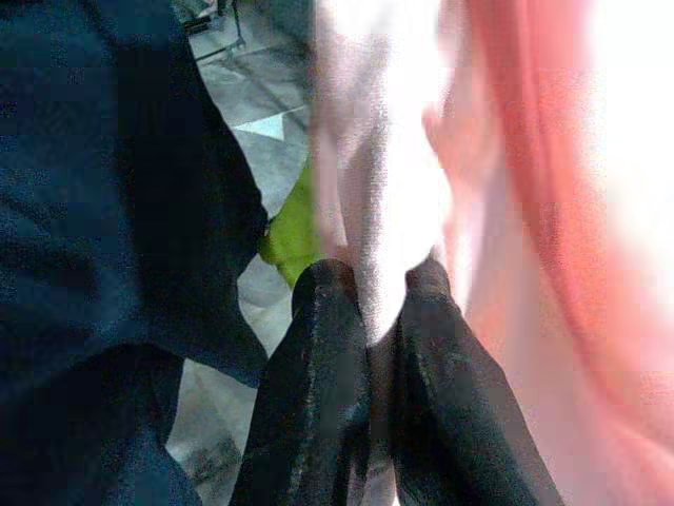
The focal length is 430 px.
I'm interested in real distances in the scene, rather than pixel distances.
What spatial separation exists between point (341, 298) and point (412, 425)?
2.2cm

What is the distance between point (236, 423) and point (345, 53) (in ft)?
2.59

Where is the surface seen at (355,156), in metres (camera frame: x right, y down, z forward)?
(0.003, -0.016, 0.073)

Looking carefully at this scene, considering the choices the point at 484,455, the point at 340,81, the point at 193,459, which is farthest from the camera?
the point at 193,459

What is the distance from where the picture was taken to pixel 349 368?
0.06m

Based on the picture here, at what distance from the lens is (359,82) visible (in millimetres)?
75

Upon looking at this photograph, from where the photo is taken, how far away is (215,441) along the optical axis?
750 millimetres

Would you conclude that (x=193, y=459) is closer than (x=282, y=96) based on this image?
Yes

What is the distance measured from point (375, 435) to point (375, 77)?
0.201ft

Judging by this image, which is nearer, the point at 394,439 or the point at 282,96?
the point at 394,439

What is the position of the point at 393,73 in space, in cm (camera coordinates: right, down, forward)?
(0.9, -3.1, 7.3)

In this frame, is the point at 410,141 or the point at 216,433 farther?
the point at 216,433

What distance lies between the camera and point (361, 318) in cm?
7.0

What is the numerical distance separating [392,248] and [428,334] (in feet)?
0.05

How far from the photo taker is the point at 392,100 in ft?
0.23

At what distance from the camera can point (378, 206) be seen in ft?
0.23

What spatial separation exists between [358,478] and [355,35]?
73mm

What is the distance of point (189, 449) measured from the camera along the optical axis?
2.445 feet

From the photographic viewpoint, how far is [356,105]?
74 millimetres

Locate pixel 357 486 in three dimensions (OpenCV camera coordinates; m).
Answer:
(0.003, 0.034, 0.061)

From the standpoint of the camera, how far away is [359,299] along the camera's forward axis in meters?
0.07

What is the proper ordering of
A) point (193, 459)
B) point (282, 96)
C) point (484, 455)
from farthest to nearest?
point (282, 96)
point (193, 459)
point (484, 455)
